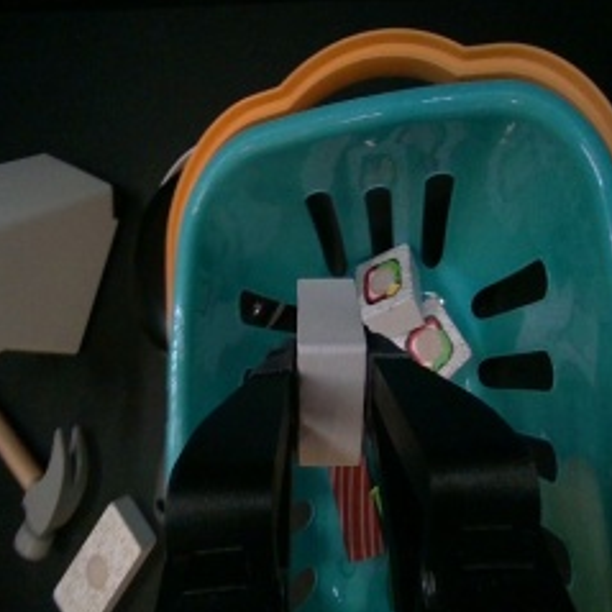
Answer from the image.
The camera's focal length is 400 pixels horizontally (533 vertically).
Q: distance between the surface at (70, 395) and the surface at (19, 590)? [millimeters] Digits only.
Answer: 123
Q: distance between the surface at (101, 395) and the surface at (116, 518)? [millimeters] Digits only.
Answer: 74
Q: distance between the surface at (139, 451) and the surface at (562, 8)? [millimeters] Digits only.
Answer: 373
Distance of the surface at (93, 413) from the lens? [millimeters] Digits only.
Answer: 320
